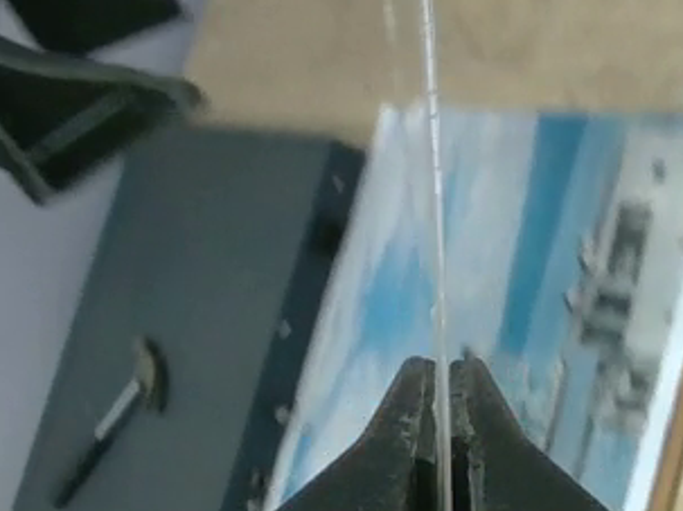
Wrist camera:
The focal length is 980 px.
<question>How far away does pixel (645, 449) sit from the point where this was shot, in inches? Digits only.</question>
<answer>20</answer>
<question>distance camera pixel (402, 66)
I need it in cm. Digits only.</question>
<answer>75</answer>
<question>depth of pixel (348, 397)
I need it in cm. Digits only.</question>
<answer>68</answer>
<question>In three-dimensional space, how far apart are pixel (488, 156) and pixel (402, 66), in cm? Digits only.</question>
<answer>13</answer>
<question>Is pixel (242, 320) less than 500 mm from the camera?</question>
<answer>Nope.</answer>
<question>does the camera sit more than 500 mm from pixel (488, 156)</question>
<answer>Yep.</answer>
